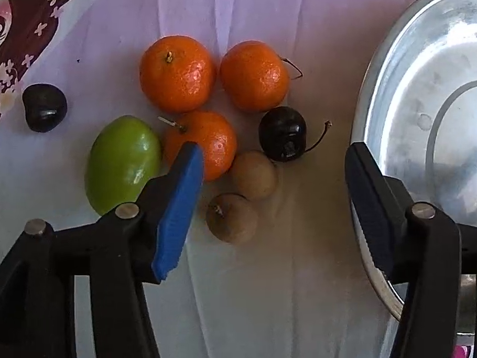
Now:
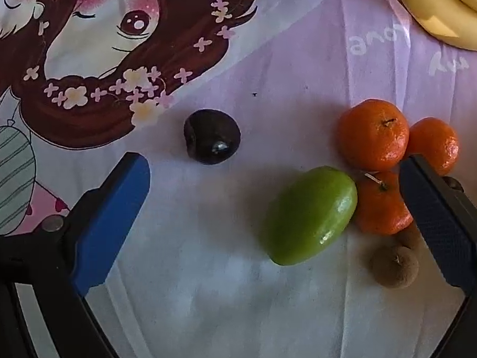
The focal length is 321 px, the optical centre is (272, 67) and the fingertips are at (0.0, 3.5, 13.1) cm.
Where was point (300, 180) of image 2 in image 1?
[100, 132]
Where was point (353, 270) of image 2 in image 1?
[192, 227]
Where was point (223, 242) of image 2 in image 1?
[69, 202]
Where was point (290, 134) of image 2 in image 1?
[108, 90]
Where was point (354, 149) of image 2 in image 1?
[147, 92]
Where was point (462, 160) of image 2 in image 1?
[311, 82]
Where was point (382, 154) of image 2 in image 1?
[170, 92]
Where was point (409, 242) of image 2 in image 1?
[240, 188]
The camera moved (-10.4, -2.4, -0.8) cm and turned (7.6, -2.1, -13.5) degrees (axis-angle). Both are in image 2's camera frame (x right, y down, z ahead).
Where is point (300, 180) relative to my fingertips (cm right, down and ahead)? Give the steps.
Match in image 1: (100, 132)
Lens distortion: too large to triangulate
Depth ≈ 15.2 cm
Right of the camera ≈ 1.4 cm
Down from the camera ≈ 5.6 cm
Offset = (right, down, depth) - fingertips = (1.4, 5.6, 15.2) - (0.0, 3.5, 13.1) = (1.4, 2.1, 2.1) cm
If I closed now, would that point be between the fingertips? no
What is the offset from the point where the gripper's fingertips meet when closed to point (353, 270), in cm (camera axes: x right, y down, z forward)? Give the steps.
Match in image 1: (192, 227)
Lens distortion: too large to triangulate
Depth ≈ 14.9 cm
Right of the camera ≈ 4.5 cm
Down from the camera ≈ 11.3 cm
Offset = (right, down, depth) - fingertips = (4.5, 11.3, 14.9) - (0.0, 3.5, 13.1) = (4.5, 7.8, 1.8) cm
If I closed now, would that point be between the fingertips? no
